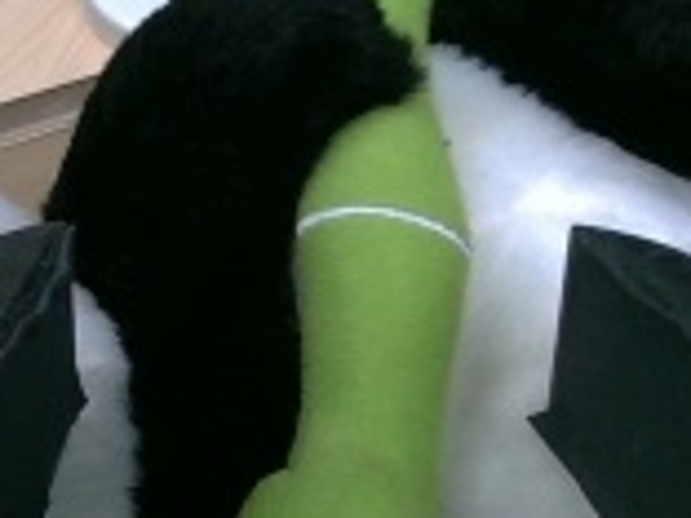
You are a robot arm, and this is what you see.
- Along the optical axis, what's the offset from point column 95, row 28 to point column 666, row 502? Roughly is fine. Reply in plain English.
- Just about -25cm.
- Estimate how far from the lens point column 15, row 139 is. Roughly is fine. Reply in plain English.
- The camera is 17cm from point column 15, row 139.
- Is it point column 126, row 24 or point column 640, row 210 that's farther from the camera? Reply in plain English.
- My answer is point column 126, row 24.
